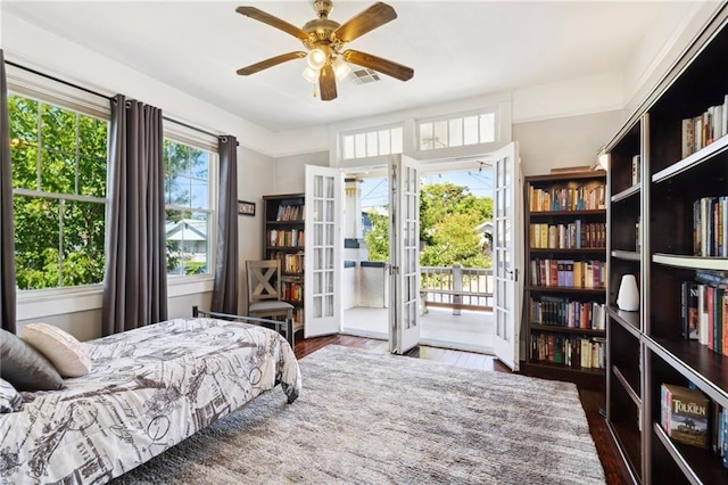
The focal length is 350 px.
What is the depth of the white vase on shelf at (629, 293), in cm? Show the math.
Endpoints: (628, 274), (628, 311)
Real size ≈ 22.8 cm
Size in the image = 311 − 274 = 37 px
Depth = focal length × real size ÷ size in the image = 350 × 22.8 ÷ 37 = 215.7 cm
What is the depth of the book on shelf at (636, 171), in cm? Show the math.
Endpoints: (636, 154), (635, 184)
Real size ≈ 17.9 cm
Size in the image = √((636 − 635)² + (184 − 154)²) = 30 px
Depth = focal length × real size ÷ size in the image = 350 × 17.9 ÷ 30 = 208.8 cm
